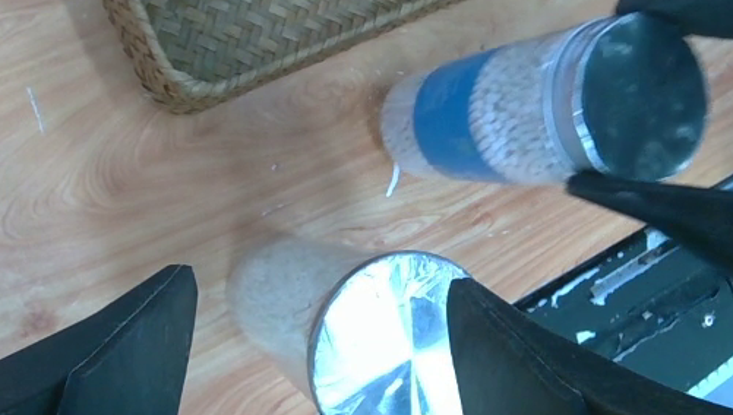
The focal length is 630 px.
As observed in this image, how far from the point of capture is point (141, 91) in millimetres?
315

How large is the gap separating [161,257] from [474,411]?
0.235m

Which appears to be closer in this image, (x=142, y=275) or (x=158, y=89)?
(x=158, y=89)

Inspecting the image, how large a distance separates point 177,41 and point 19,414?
28.4 cm

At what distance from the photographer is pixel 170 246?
32.2 centimetres

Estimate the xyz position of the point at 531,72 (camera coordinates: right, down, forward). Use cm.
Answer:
(5.6, -4.7, 22.2)

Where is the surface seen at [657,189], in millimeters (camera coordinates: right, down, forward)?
(86, -5, 194)

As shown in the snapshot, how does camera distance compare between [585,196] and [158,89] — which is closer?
[585,196]

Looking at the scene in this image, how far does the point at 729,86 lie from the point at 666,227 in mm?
339

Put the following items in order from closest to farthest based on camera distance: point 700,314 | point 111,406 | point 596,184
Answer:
point 111,406
point 596,184
point 700,314

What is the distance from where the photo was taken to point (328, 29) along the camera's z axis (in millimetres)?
355

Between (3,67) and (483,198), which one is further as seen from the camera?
(483,198)

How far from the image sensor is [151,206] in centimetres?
31.8

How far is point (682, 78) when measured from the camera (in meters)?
0.215

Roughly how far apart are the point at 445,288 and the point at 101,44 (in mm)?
216

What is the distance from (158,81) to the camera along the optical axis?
0.277m

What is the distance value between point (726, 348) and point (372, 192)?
30.3cm

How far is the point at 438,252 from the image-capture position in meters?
0.386

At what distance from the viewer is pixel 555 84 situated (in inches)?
8.31

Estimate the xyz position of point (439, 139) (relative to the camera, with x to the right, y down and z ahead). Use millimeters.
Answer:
(31, -29, 277)

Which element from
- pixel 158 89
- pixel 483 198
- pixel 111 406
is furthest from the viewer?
pixel 483 198

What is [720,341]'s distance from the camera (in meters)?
0.475

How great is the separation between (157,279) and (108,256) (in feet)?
0.643
